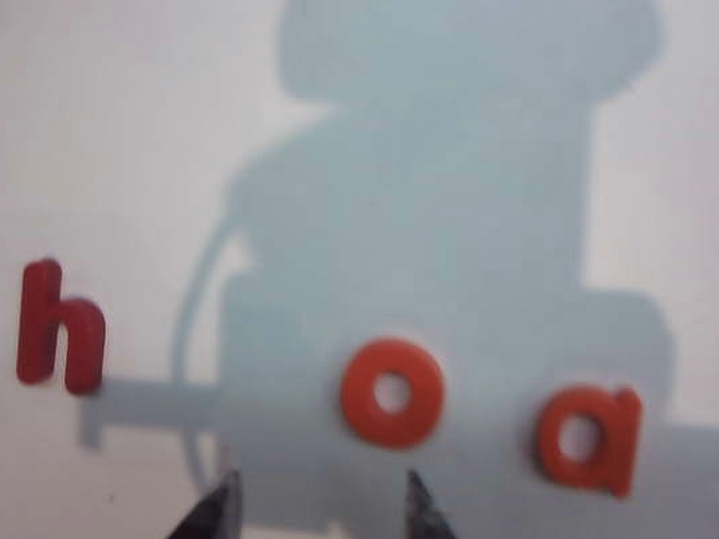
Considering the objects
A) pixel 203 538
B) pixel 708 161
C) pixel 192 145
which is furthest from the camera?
pixel 192 145

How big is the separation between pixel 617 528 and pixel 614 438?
0.023 meters

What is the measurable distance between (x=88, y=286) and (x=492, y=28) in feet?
0.379

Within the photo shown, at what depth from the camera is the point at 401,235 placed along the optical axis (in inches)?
5.55

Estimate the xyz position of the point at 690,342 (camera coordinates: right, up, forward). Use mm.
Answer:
(72, -16, 133)

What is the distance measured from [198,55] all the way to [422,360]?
0.291 ft

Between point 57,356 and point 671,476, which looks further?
point 57,356

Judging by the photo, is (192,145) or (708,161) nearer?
(708,161)

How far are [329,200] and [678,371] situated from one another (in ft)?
0.284

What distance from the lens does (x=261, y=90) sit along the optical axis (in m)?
0.143

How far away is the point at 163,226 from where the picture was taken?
0.151 meters

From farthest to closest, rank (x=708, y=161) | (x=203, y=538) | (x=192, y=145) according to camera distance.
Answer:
(x=192, y=145)
(x=708, y=161)
(x=203, y=538)

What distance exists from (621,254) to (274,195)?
0.262 feet

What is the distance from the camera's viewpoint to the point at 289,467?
0.153 metres

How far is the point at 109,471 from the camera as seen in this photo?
0.162 m

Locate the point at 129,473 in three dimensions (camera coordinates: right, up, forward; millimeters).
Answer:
(-59, -52, 162)

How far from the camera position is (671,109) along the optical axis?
0.418 feet

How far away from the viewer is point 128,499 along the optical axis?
0.533 feet

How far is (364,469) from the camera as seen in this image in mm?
150

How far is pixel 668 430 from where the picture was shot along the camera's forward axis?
13.6 centimetres

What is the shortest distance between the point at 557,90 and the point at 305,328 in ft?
0.259

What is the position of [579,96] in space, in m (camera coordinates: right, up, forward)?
(0.048, 0.038, 0.130)

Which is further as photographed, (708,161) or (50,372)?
(50,372)
